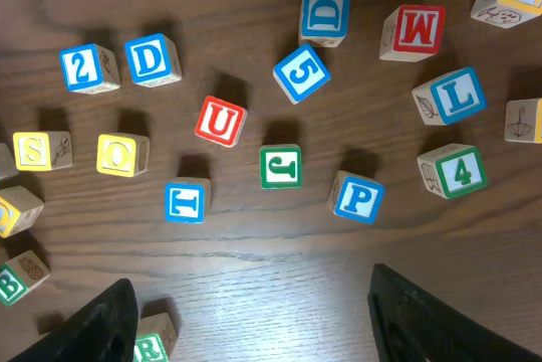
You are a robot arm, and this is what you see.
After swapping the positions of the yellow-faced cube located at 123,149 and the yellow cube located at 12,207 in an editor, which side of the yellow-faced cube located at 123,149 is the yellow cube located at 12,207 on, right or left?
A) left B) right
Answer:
B) right
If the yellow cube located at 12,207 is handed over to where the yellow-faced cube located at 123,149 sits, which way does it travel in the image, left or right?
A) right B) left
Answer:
A) right
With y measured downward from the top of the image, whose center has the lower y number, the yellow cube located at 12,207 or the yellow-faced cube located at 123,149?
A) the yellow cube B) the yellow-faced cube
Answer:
B) the yellow-faced cube
